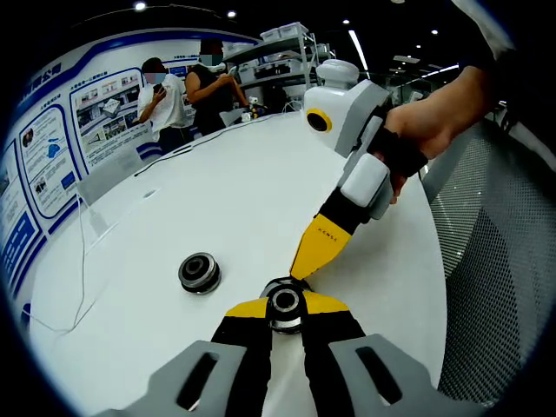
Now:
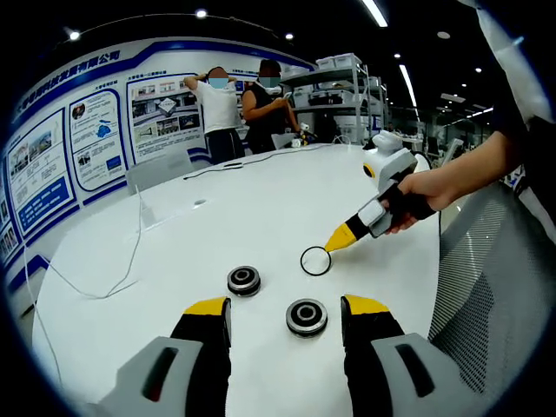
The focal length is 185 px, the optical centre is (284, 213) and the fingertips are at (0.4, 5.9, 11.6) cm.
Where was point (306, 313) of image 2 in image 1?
[285, 302]
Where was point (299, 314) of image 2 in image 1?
[275, 304]
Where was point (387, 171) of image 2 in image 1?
[362, 106]
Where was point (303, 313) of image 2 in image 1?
[281, 302]
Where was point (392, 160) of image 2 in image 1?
[361, 90]
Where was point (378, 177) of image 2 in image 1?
[341, 124]
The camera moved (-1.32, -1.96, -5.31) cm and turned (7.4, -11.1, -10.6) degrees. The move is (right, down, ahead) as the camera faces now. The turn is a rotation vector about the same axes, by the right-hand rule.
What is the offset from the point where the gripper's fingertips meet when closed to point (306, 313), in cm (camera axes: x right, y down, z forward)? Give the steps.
Match in image 1: (285, 302)
Lens distortion: too large to triangulate
Depth by eye ≈ 16.3 cm
Right of the camera ≈ 2.2 cm
Down from the camera ≈ 9.9 cm
Offset = (right, down, depth) - fingertips = (2.2, 9.9, 16.3) - (0.4, 5.9, 11.6) = (1.8, 4.0, 4.7) cm
Would closing now pinch that exact spot? no
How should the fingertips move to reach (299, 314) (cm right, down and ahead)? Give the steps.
Match in image 1: (275, 304)
Lens distortion: too large to triangulate
Depth by eye ≈ 16.2 cm
Right of the camera ≈ 1.5 cm
Down from the camera ≈ 9.9 cm
Offset = (right, down, depth) - fingertips = (1.5, 9.9, 16.2) - (0.4, 5.9, 11.6) = (1.1, 4.0, 4.6) cm
Would closing now pinch that exact spot? no
